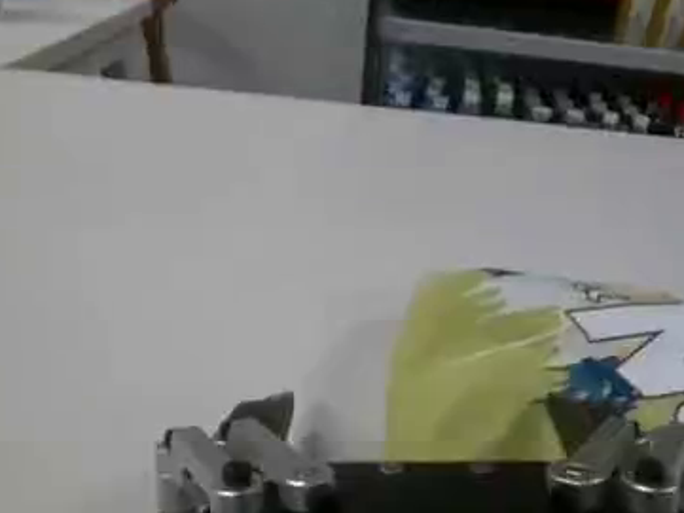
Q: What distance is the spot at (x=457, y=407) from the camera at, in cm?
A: 21.1 cm
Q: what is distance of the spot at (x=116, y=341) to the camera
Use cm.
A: 27.4 cm
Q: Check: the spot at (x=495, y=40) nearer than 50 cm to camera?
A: no
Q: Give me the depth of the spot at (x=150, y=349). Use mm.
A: 272 mm
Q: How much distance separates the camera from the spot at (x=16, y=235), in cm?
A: 34.1 cm
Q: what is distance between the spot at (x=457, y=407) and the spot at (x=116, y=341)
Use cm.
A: 15.0 cm
